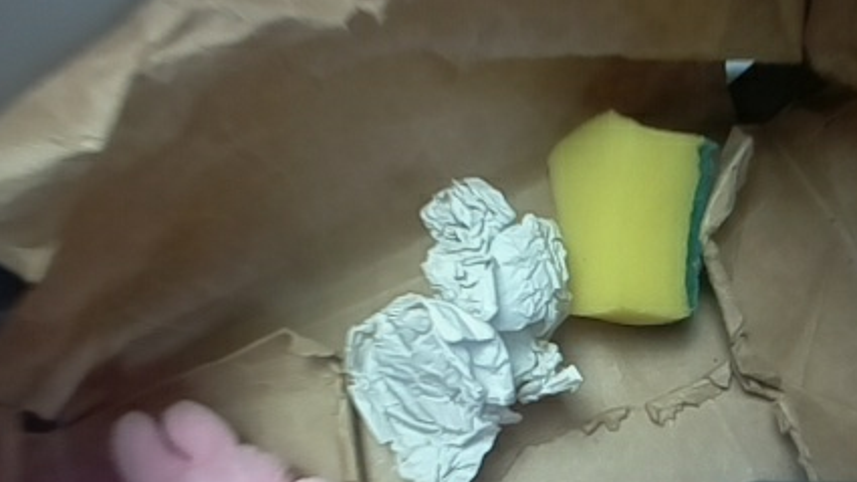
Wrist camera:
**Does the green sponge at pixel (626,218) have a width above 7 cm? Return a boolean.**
False

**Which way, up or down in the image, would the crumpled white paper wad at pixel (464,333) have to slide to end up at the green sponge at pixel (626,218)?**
Up

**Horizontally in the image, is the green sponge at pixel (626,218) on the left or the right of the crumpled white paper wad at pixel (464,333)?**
Right

